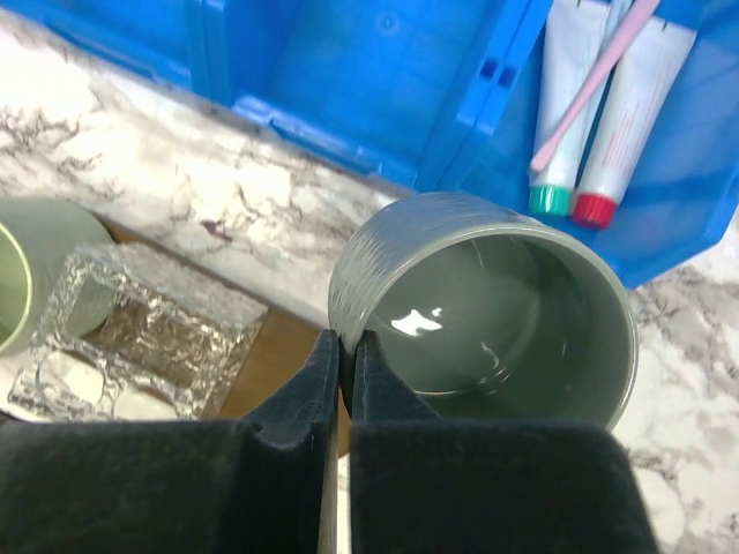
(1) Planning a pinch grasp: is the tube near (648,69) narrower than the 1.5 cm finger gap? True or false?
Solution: False
